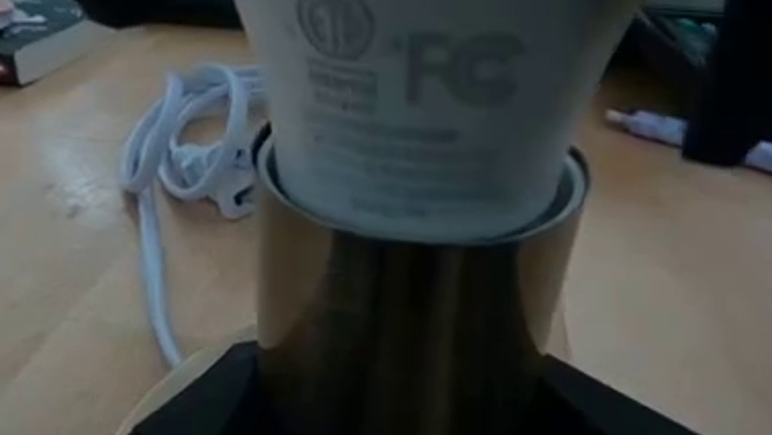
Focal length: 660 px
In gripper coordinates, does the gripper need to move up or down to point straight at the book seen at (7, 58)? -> Up.
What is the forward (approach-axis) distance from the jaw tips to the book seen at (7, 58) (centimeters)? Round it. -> About 22 centimeters.
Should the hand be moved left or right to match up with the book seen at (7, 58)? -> Left.
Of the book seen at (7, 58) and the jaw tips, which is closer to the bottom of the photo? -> The jaw tips.
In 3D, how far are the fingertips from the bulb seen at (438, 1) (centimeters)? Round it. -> About 7 centimeters.
